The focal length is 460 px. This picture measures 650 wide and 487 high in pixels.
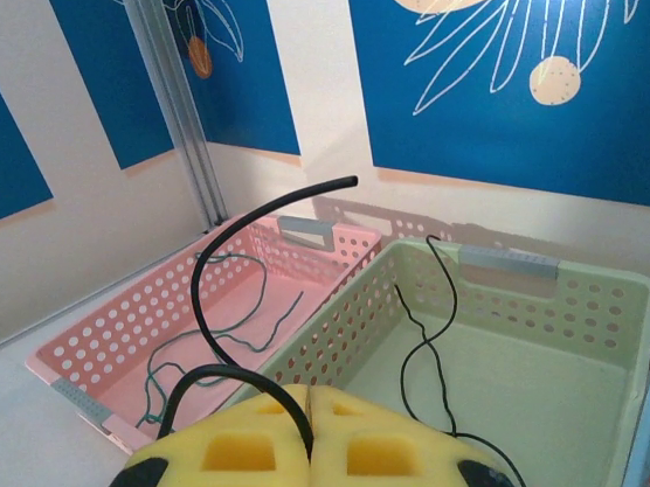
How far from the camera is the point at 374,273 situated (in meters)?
0.418

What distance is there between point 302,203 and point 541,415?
40.3 centimetres

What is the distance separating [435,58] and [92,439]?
452 mm

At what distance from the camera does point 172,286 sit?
50.3cm

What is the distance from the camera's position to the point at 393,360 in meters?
0.416

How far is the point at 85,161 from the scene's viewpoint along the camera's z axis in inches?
26.59

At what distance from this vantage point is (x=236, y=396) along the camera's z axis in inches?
11.95

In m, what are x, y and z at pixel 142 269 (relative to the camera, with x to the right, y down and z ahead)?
(-0.294, 0.041, 0.724)

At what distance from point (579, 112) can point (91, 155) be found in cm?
63.8

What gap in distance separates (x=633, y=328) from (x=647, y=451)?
139mm

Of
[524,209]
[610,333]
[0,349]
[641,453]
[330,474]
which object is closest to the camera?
[330,474]

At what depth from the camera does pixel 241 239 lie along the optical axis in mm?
573

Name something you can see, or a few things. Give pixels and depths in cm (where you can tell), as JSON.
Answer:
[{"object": "thick cable", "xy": [196, 290]}, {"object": "green cable", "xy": [152, 396]}, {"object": "pink basket", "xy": [132, 314], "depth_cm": 46.7}]

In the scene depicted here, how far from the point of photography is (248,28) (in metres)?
0.553

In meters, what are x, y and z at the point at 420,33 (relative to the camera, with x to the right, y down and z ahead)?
(0.081, -0.179, 0.394)

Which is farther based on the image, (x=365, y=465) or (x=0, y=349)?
(x=0, y=349)

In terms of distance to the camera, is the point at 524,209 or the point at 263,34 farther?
the point at 263,34

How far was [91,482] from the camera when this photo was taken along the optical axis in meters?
0.362
